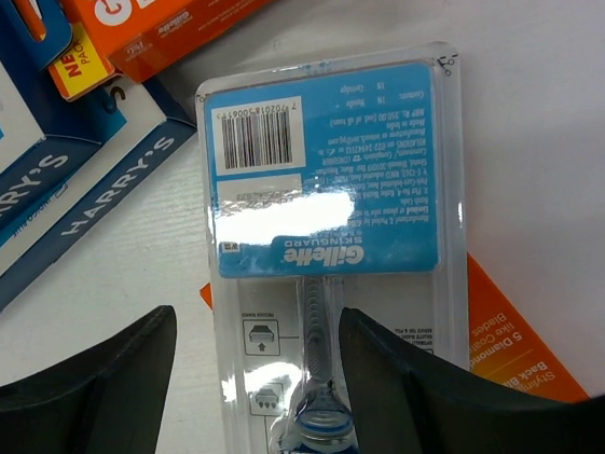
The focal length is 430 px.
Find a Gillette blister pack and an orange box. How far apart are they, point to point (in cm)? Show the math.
Gillette blister pack: at (335, 163), depth ≈ 15.3 cm
Orange box: at (143, 36), depth ≈ 15.0 cm
Difference in the image plane ≈ 8.2 cm
Depth difference = 15.3 − 15.0 = 0.3 cm
Distance = √(difference in the image plane² + depth difference²) = √(8.2² + 0.3²) = 8.2 cm
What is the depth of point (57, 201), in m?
0.19
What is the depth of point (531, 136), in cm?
17.1
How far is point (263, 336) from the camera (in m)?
0.18
